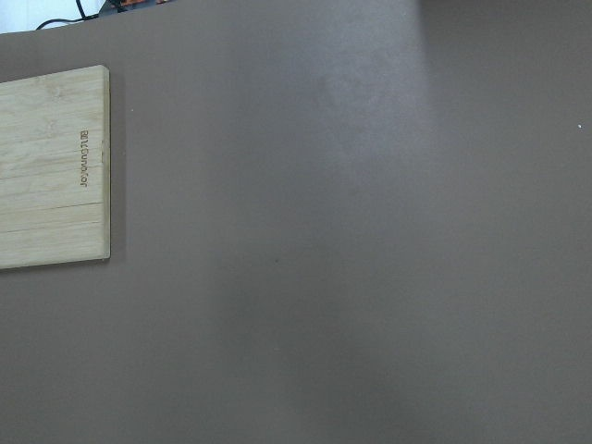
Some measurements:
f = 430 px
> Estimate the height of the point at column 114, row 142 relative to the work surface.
0.0 cm
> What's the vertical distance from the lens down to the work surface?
46.2 cm
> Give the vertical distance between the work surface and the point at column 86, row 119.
1.7 cm
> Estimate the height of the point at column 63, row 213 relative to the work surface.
1.7 cm
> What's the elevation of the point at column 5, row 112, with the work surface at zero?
1.7 cm
